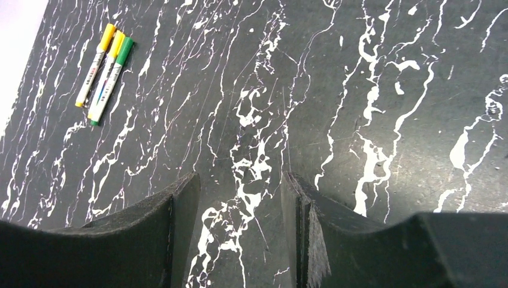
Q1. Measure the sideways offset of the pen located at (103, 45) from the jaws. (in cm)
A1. left 22.5 cm

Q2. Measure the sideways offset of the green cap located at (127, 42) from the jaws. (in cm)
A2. left 17.0 cm

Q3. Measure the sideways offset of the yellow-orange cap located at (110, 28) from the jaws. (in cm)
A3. left 21.2 cm

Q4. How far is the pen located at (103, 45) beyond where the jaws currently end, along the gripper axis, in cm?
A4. 30.5 cm

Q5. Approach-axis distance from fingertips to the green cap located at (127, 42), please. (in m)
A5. 0.276 m

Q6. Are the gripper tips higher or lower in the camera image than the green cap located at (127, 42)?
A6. lower

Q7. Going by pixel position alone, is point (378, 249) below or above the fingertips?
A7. below

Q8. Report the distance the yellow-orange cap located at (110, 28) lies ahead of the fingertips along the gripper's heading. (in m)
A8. 0.323 m

